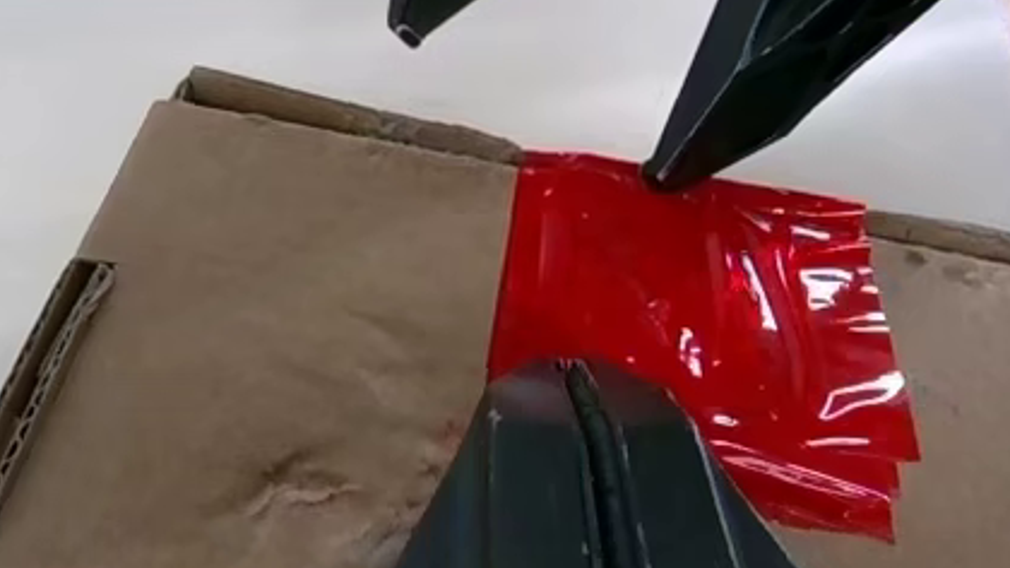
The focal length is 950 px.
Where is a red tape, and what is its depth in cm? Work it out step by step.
Position in the image: (729, 292)
Opposite edges: (497, 305), (902, 378)
Size in the image = sqrt((902 - 497)**2 + (378 - 305)**2) = 412 px
Real size ~ 4.9 cm
Depth = focal length * real size / size in the image = 950 * 4.9 / 412 = 11.3 cm
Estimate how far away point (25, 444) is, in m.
0.090
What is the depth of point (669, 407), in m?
0.083
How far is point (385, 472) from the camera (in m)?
0.095
